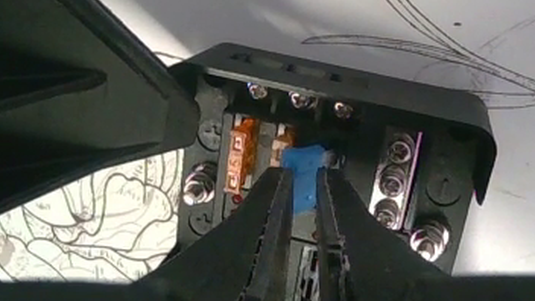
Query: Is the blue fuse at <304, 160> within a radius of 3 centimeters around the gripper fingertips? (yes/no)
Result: Yes.
